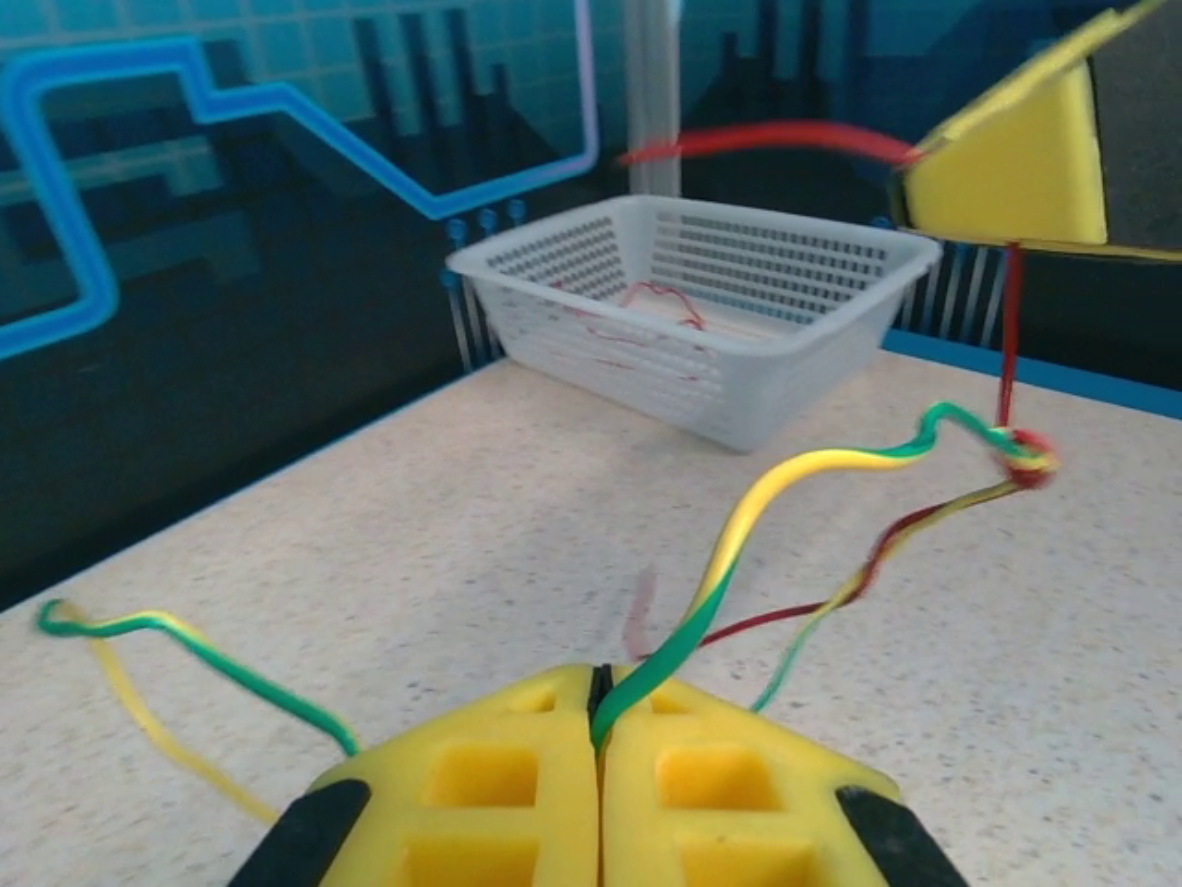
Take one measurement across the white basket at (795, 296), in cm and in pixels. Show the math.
Actual span ~ 34.0 cm
Edges: (475, 288), (877, 349)
Span in the image = sqrt((877 - 475)**2 + (349 - 288)**2) = 407 px
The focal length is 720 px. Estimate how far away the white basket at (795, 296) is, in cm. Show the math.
Depth = focal length * actual span / span in the image = 720 * 34.0 / 407 = 60.1 cm
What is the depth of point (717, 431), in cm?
52.1
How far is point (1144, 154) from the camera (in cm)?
13.8
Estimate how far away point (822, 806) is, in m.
0.06
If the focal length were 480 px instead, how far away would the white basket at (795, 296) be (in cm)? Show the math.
Depth = focal length * actual span / span in the image = 480 * 34.0 / 407 = 40.1 cm
